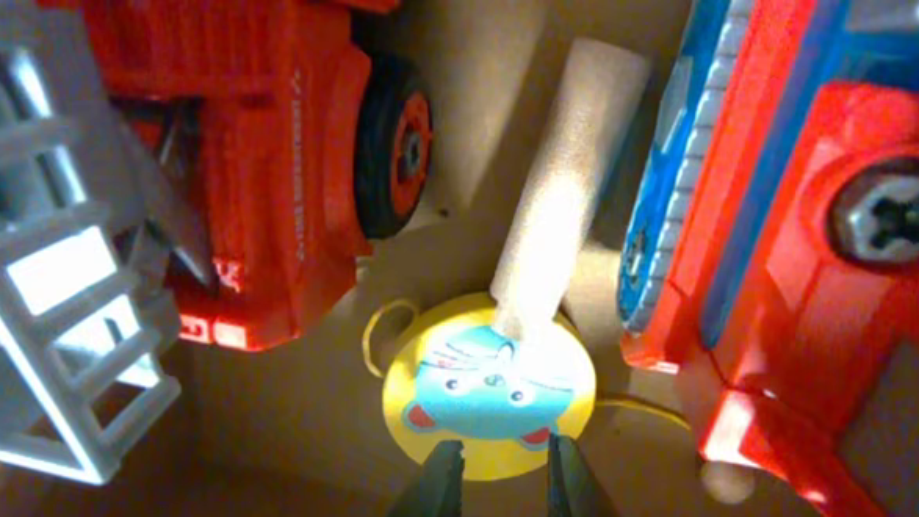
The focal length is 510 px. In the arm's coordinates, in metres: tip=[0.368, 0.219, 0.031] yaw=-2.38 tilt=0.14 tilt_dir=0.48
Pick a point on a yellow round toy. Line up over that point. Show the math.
Yellow round toy: at (479, 390)
Where the gripper would land: (504, 394)
Error right in the picture ≈ -0.005 m
Error up in the picture ≈ 0.001 m
Picture right, in the arm's axes = (cos(yaw), sin(yaw)) = (cos(-2.38), sin(-2.38)) = (-0.724, -0.690)
Picture up, in the arm's axes = (-sin(yaw), cos(yaw)) = (0.690, -0.724)
Move = error right × picture right + error up × picture up = -0.005 × (-0.724, -0.690) + 0.001 × (0.690, -0.724) = (0.004, 0.003) m
New position = tip + move = (0.368, 0.219) + (0.004, 0.003) = (0.372, 0.222) m
Length of the move = √(0.004² + 0.003²) = 0.005 m
Lined up to begin with (within 0.02 m)? 0.005 < 0.02, so yes
